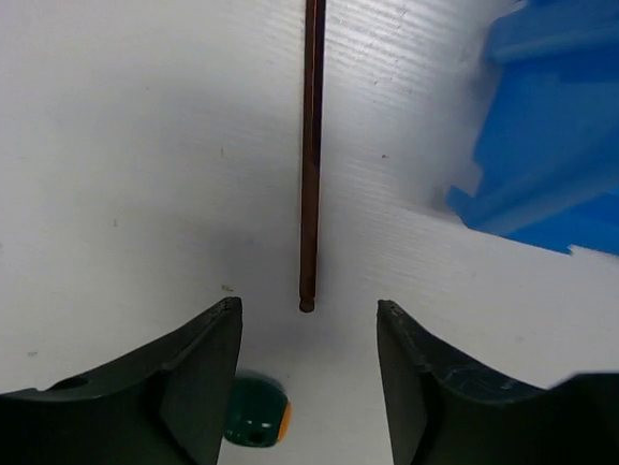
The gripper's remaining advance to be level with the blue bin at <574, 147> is seven millimetres.
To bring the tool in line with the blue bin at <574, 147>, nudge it right.
